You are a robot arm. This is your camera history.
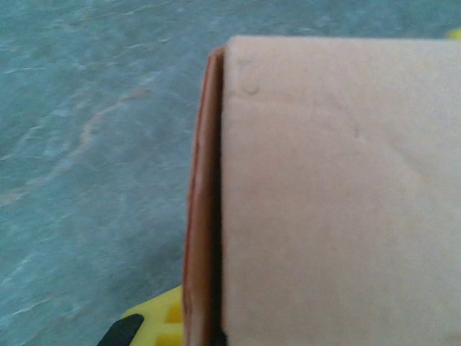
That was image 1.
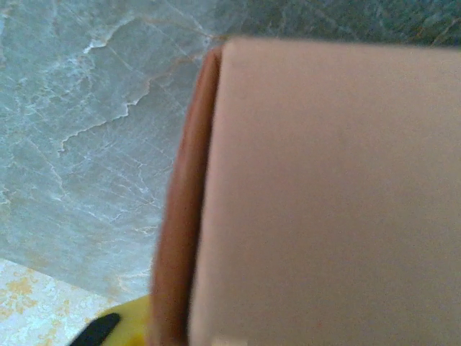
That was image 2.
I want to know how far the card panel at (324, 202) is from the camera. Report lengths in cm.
The camera is 5.3cm from the card panel at (324, 202).
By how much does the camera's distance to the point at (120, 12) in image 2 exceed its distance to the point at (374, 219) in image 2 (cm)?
2.4cm behind.
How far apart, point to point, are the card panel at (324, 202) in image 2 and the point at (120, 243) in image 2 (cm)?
Roughly 20.8cm.
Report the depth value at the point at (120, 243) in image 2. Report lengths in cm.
It's about 22.7cm away.
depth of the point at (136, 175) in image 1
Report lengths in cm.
I'd estimate 25.0cm.
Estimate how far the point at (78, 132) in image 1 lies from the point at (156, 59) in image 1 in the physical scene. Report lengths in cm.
I'd say 10.3cm.
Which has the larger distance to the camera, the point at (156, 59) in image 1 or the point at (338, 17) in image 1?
The point at (338, 17) in image 1 lies farther out.
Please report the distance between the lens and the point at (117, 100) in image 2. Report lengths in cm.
The depth is 10.2cm.
